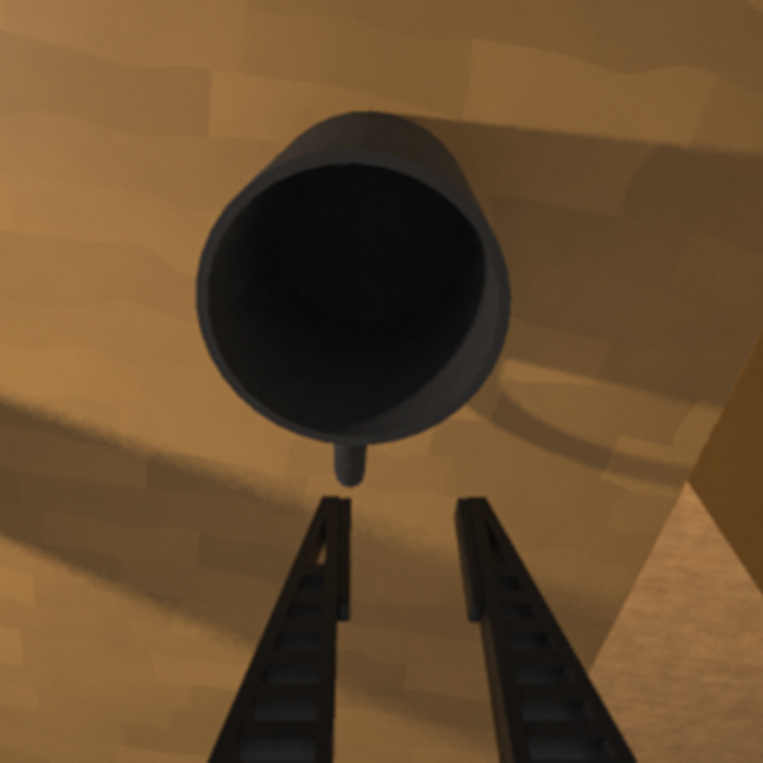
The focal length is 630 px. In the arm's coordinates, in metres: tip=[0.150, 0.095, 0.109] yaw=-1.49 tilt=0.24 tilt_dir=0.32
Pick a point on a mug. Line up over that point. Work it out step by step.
Mug: pixel (354, 287)
Going straight down, the gripper lands at: (400, 283)
Offset right in the picture: about -0.018 m
Offset up in the picture: about -0.002 m
Picture right, in the arm's axes = (cos(yaw), sin(yaw)) = (cos(-1.49), sin(-1.49)) = (0.081, -0.997)
Picture up, in the arm's axes = (-sin(yaw), cos(yaw)) = (0.997, 0.081)
Move = offset right * picture right + offset up * picture up = -0.018 * (0.081, -0.997) + (-0.002) * (0.997, 0.081) = (-0.003, 0.018) m
New position = tip + move = (0.150, 0.095) + (-0.003, 0.018) = (0.147, 0.113) m
Distance to move = sqrt((-0.003)^2 + 0.018^2) = 0.018 m
Already lined up (within 0.02 m)? 0.018 < 0.02, so yes
